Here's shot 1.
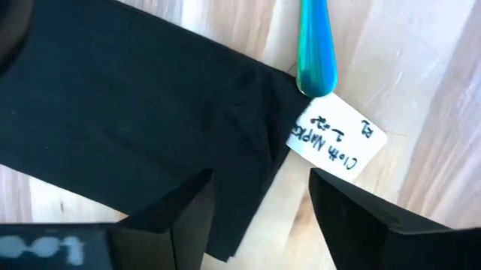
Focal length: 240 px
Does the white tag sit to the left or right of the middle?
Right.
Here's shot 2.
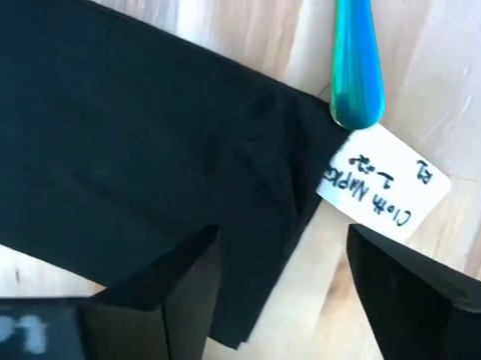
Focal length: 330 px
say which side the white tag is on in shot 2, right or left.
Right.
